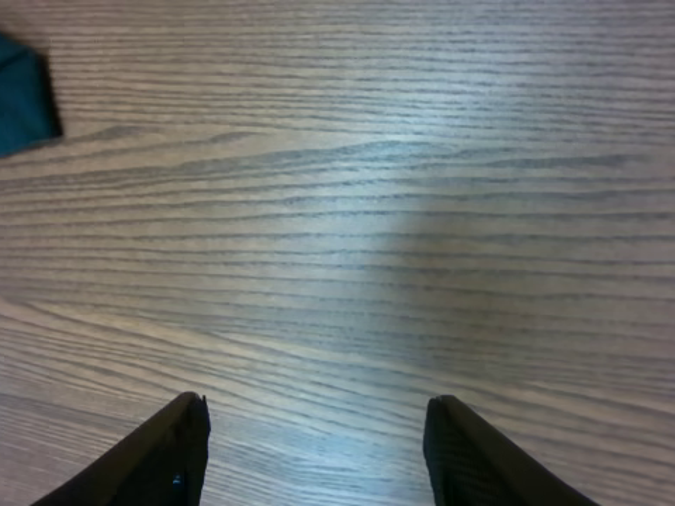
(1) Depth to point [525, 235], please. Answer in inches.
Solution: 9.2
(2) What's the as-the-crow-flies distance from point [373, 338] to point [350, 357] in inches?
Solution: 0.7
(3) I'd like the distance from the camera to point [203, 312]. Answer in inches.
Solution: 10.8
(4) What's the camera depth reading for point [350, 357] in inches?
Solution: 10.3
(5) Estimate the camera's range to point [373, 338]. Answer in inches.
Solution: 10.1
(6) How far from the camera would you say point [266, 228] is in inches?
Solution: 10.2
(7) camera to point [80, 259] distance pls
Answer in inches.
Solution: 11.2
